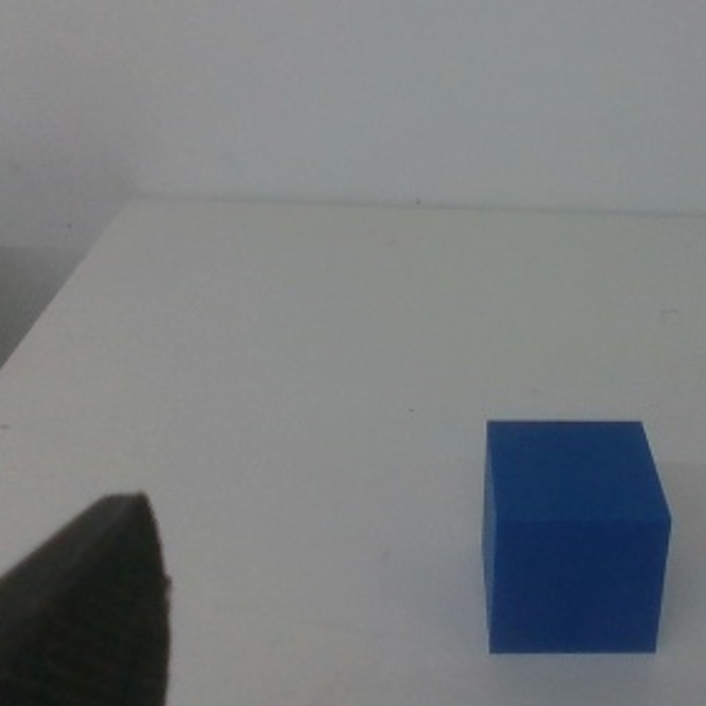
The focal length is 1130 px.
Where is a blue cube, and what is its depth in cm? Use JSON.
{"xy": [577, 512], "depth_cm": 32.1}
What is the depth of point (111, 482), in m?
0.42
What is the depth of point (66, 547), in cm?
10.1
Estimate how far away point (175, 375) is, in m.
0.49
